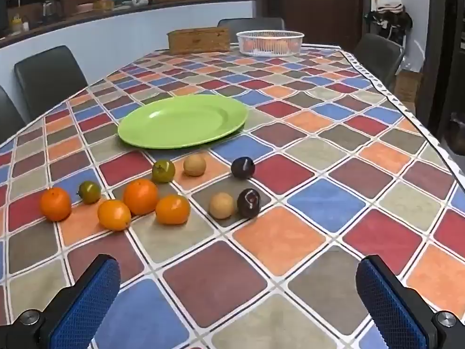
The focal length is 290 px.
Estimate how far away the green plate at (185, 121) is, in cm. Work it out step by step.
True size ≈ 21.5 cm
Opposite edges: (118, 131), (247, 111)
Apparent size = sqrt((247 - 118)^2 + (131 - 111)^2) = 131 px
Distance = focal length * true size / apparent size = 290 * 21.5 / 131 = 47.6 cm
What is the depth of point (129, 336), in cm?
17.9
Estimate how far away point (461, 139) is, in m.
1.651
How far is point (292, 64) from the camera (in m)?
0.865
